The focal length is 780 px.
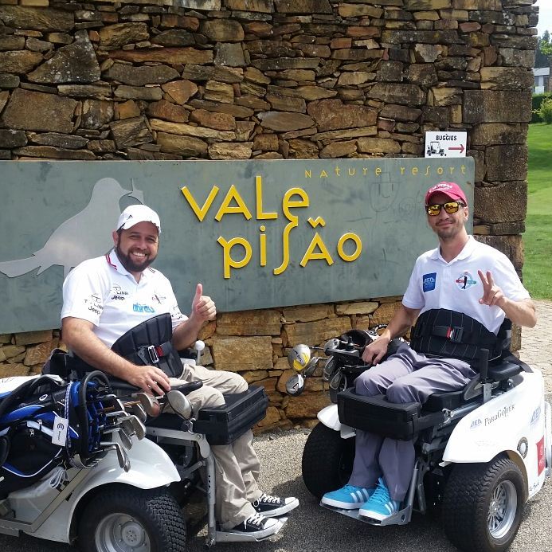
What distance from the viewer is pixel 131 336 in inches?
150

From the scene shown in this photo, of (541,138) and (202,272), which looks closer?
(202,272)

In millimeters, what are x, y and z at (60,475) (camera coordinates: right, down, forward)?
(-974, 899, 3483)

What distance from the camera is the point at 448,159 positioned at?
5959 mm

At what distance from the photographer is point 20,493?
3.61 metres

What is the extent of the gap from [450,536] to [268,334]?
2.23 m

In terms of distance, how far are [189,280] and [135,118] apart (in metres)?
1.12

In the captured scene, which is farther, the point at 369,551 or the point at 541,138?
the point at 541,138

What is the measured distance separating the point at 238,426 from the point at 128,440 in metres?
0.57

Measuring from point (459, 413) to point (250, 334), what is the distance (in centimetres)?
198

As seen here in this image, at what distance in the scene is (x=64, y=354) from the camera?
387cm

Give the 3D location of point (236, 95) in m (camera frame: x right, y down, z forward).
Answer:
(-0.27, -1.23, 5.31)

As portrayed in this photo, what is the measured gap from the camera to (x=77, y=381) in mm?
3365

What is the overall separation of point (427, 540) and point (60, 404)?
1.98 meters

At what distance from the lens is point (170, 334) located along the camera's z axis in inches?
159

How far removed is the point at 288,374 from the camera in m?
5.66

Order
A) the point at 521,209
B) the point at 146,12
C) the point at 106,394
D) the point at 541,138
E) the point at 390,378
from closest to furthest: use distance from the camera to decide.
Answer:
the point at 106,394 < the point at 390,378 < the point at 146,12 < the point at 521,209 < the point at 541,138

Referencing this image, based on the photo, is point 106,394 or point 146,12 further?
point 146,12

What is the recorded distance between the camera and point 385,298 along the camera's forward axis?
600 cm

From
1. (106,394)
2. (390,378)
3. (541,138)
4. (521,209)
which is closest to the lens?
(106,394)

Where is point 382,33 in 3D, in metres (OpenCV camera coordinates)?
(0.78, -1.76, 5.66)

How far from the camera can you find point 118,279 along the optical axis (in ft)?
12.9

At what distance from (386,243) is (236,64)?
5.68ft
